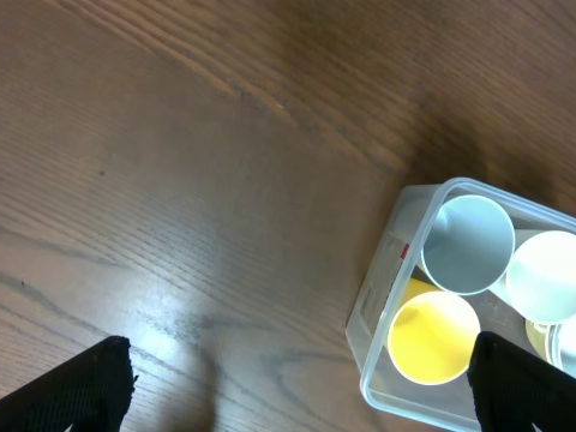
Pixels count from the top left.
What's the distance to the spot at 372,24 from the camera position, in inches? about 13.8 in
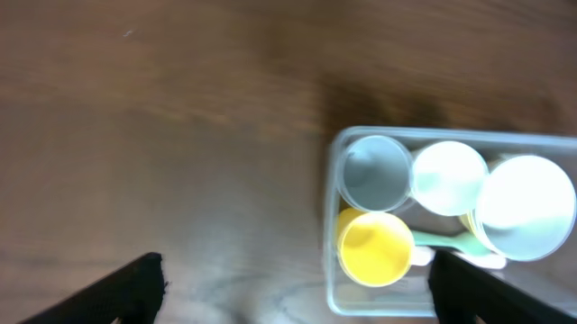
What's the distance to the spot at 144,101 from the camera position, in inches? about 14.0 in
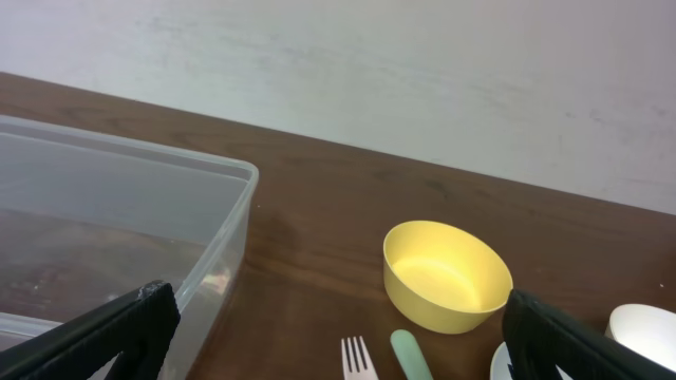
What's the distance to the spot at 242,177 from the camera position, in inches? about 11.8 in
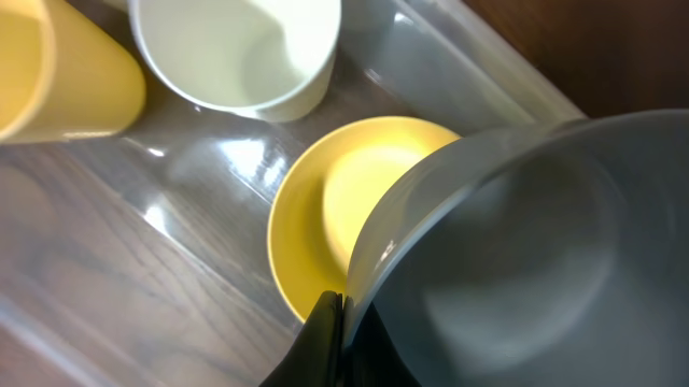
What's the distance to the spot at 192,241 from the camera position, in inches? about 8.8 in
